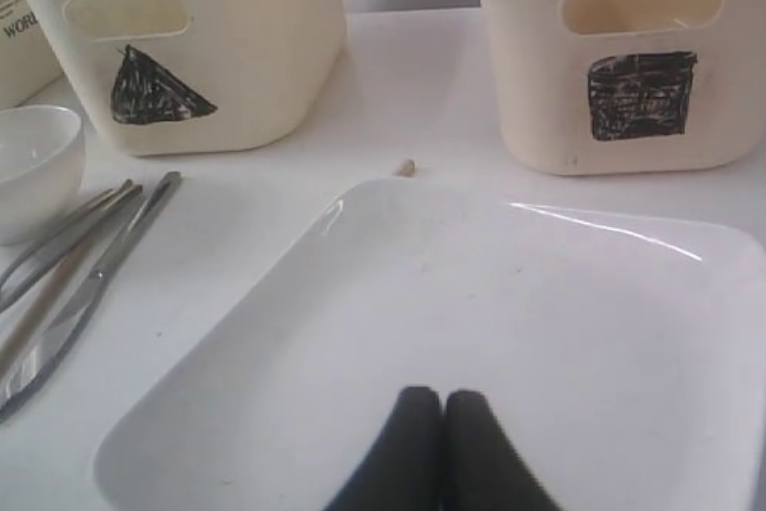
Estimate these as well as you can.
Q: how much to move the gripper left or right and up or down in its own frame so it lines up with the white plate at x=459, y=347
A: 0.4 in to the right and 3.8 in down
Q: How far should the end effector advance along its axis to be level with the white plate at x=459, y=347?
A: about 8.1 in
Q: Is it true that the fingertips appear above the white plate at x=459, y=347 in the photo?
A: no
